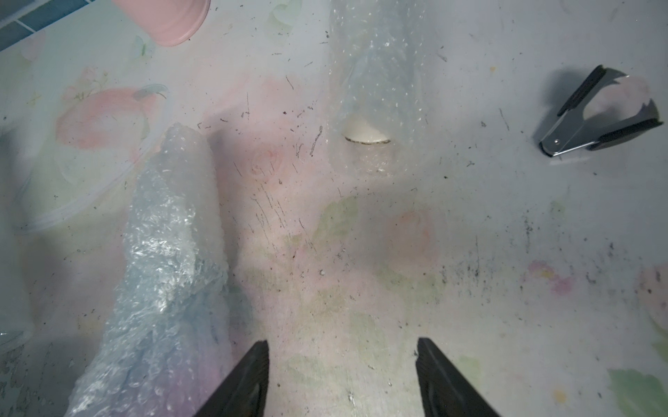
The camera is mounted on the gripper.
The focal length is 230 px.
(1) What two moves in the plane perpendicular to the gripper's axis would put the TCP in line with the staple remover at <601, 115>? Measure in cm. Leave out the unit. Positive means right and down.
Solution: (19.2, -7.3)
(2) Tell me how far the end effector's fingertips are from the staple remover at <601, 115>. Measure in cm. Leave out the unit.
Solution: 23.9
